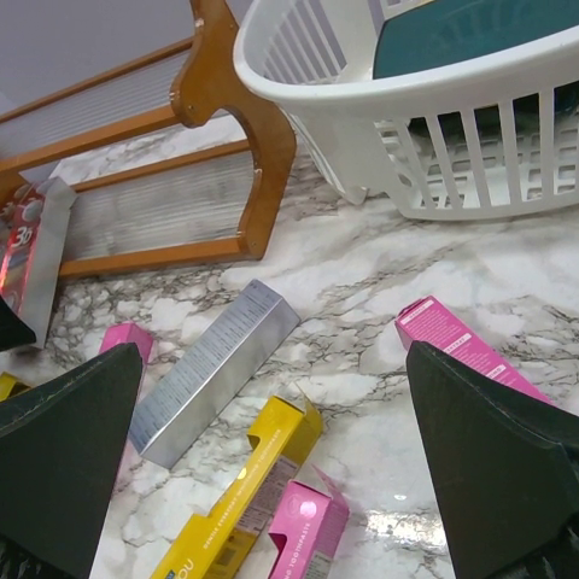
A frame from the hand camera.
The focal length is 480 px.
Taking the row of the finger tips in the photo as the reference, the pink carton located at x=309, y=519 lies below it.
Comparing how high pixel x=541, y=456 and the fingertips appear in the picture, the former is lower.
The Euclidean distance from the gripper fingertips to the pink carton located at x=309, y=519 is 0.178 m.
